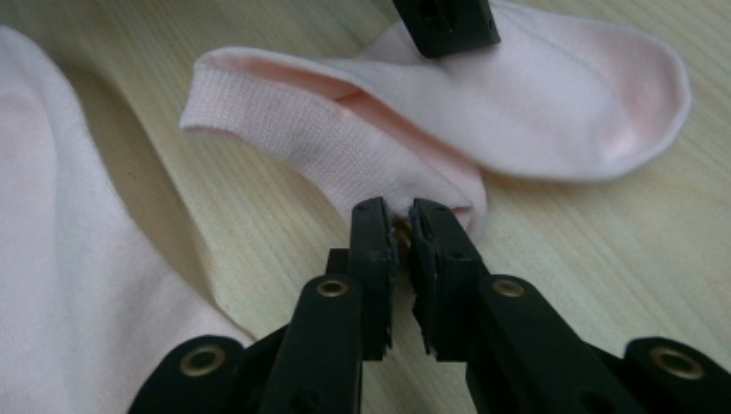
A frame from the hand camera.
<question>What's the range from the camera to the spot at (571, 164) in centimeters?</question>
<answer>11.6 centimeters</answer>
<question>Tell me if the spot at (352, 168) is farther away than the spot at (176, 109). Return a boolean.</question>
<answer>false</answer>
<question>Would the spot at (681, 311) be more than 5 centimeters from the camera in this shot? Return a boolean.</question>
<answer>true</answer>
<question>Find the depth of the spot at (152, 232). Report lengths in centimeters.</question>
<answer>11.6 centimeters</answer>
